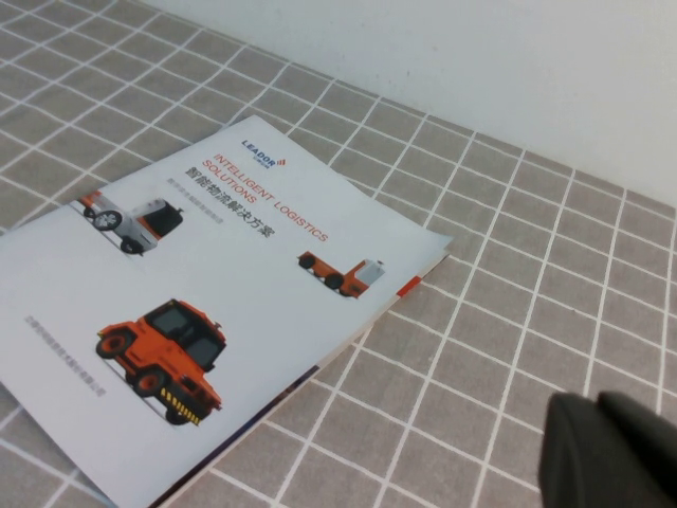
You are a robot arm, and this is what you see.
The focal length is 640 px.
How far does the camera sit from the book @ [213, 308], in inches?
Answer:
16.4 inches
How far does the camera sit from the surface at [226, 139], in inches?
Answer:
21.0 inches
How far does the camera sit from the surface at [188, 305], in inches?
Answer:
16.3 inches
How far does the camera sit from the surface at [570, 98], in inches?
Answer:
22.2 inches
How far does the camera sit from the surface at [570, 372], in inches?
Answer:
17.4 inches
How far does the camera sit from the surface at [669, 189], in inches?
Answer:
23.1 inches
